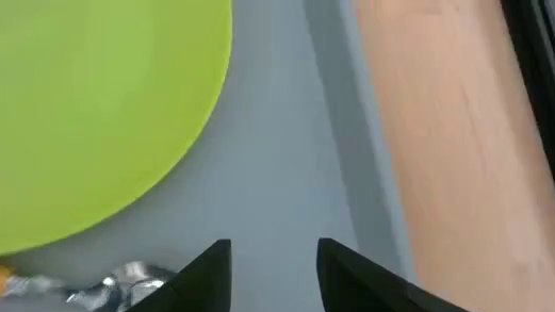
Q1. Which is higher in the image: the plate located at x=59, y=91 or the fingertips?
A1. the plate located at x=59, y=91

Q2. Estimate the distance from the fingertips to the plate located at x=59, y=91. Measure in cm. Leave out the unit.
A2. 13.4

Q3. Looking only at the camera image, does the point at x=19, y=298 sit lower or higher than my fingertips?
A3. lower

